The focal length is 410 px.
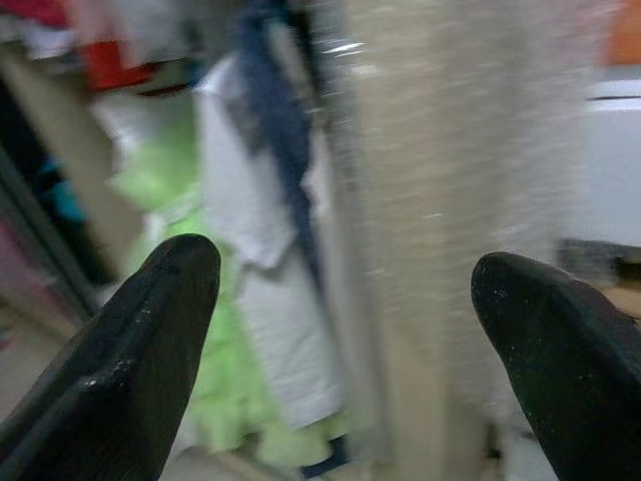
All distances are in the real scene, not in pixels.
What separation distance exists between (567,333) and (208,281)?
0.072 meters

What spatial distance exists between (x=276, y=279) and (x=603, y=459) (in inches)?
15.38

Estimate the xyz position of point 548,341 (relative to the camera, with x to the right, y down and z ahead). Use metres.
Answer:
(0.041, 0.018, 0.073)

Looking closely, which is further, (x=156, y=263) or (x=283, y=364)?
(x=283, y=364)

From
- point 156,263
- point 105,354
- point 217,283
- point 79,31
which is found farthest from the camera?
point 79,31

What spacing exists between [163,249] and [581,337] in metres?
0.080

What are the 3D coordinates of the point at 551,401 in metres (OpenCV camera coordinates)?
(0.041, 0.028, 0.072)

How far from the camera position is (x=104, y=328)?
0.203 ft

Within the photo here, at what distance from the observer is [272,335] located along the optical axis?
475mm

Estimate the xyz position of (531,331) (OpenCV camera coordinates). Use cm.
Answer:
(4.1, 1.7, 7.8)

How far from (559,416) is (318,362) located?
43.4cm

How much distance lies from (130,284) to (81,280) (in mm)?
1003

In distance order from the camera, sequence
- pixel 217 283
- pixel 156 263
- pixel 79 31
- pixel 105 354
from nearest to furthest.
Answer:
pixel 105 354, pixel 156 263, pixel 217 283, pixel 79 31

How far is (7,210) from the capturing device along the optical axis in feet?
2.789

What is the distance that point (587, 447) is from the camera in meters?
0.064

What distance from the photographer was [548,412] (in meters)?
0.073

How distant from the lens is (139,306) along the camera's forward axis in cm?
6.6

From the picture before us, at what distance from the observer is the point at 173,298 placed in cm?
7.1

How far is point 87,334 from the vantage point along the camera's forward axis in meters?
0.062

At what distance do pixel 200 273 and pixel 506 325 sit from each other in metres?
0.067

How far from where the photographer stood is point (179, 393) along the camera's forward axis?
0.253ft

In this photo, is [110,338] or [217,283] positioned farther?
[217,283]
